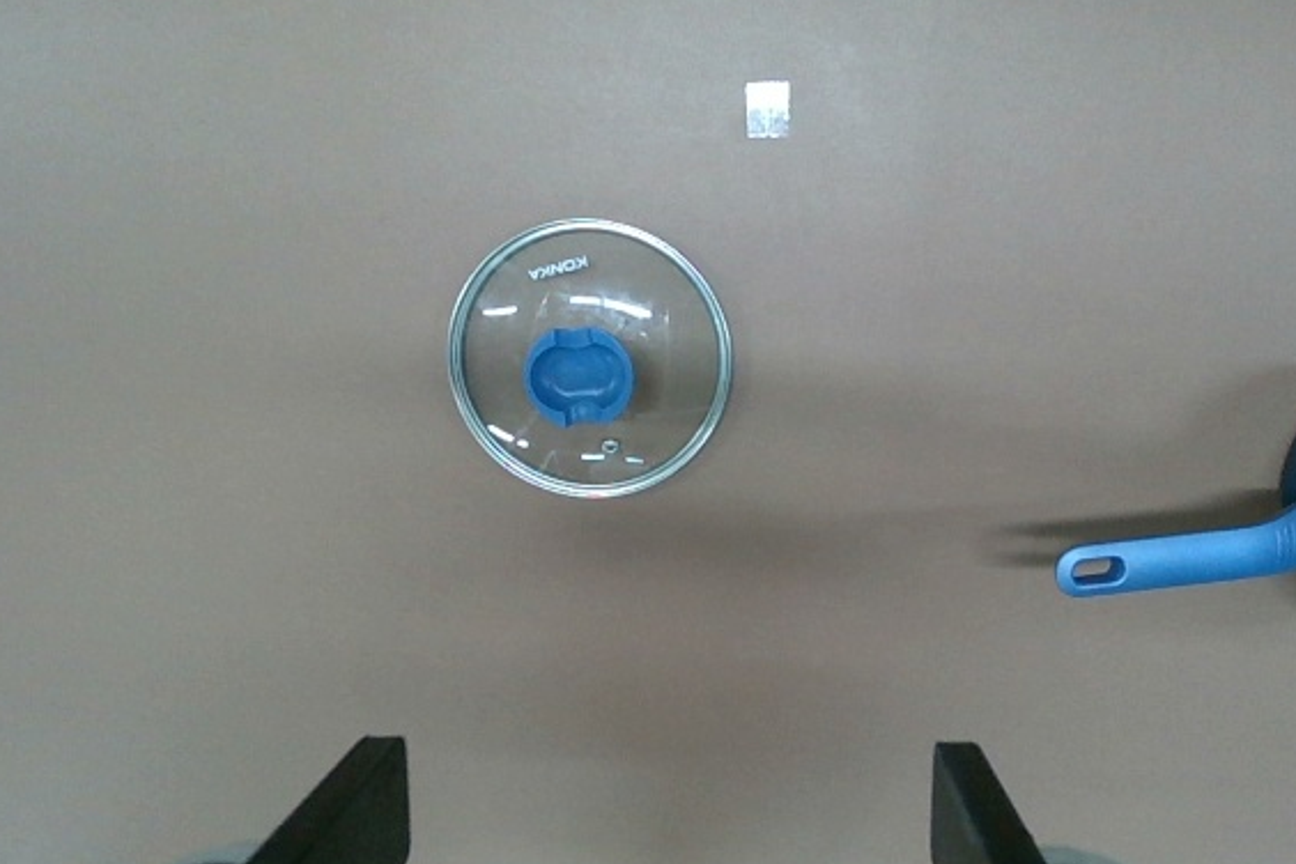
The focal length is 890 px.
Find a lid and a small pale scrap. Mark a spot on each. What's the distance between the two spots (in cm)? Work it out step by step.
Lid: at (589, 336), depth ≈ 49.4 cm
Small pale scrap: at (766, 99), depth ≈ 50.9 cm
Offset in the image plane ≈ 16.9 cm
Depth offset = 50.9 - 49.4 = 1.5 cm
Straight-line distance = √(offset in the image plane² + depth offset²) = √(16.9² + 1.5²) = 17.0 cm
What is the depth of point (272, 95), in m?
0.51
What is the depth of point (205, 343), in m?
0.54
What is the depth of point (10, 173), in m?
0.52
